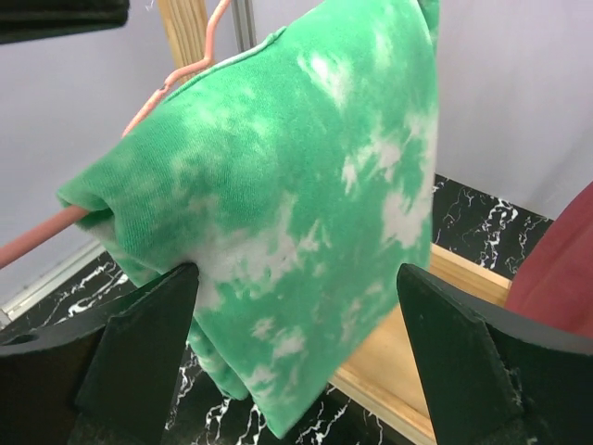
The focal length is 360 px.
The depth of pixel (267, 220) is 15 centimeters.
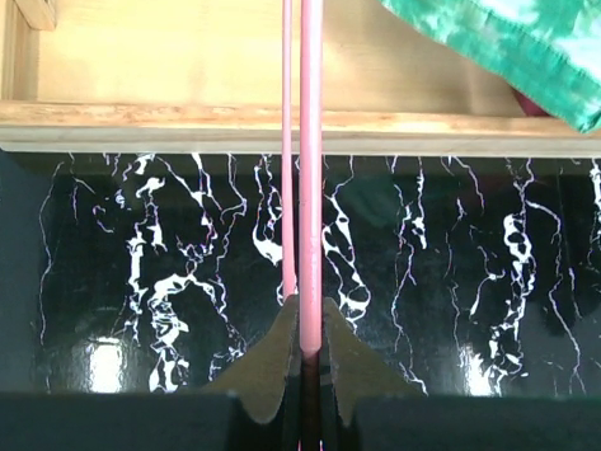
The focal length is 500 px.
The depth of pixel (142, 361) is 35 centimeters.
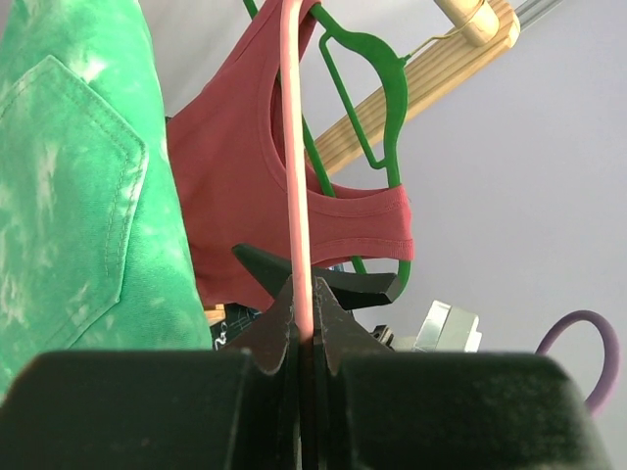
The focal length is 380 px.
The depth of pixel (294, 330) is 9 centimeters.
